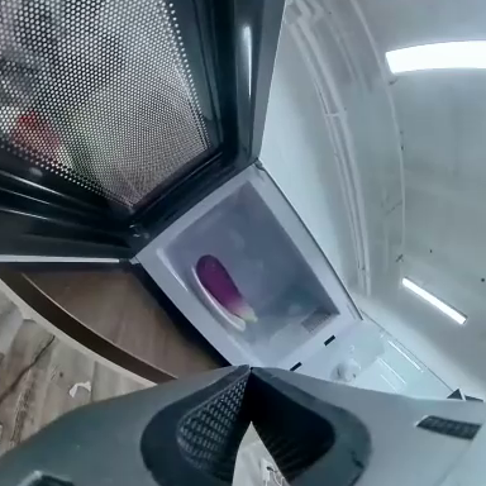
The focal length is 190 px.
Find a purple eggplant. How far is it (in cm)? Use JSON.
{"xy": [210, 271], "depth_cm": 31.1}
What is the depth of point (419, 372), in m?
2.734
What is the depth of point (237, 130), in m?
0.164
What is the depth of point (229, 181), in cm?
25.9
